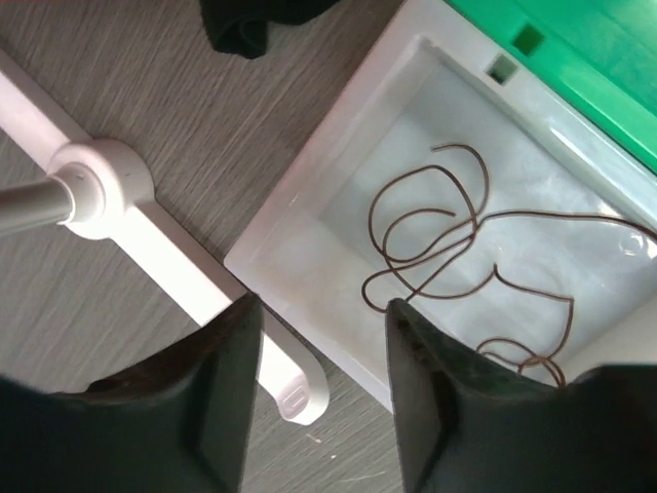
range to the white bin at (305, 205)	170 millimetres
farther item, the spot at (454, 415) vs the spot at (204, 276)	the spot at (204, 276)
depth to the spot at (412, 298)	238 millimetres
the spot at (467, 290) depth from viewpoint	227 millimetres
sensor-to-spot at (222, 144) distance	249 millimetres
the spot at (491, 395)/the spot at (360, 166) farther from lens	the spot at (360, 166)
